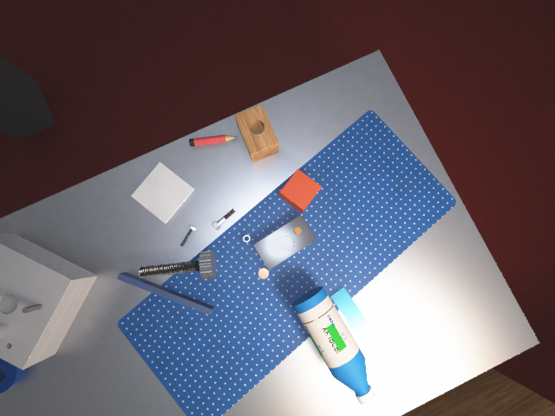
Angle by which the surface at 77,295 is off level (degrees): 90 deg
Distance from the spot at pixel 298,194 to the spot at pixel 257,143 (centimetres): 11.5 cm
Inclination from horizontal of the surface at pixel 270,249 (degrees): 0 deg
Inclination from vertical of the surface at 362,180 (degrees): 90 deg
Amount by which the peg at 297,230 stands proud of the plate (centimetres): 1.3 cm
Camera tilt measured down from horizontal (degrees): 83 deg
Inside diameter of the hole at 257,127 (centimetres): 2.7 cm
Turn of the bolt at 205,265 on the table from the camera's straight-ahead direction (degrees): 81 deg
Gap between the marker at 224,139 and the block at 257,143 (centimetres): 0.7 cm
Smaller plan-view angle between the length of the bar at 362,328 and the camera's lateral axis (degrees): 55 deg
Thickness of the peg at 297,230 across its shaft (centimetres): 1.2 cm
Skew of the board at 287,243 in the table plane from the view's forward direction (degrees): 55 deg
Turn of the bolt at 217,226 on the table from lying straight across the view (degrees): 42 deg
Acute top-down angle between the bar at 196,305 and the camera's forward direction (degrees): 72 deg
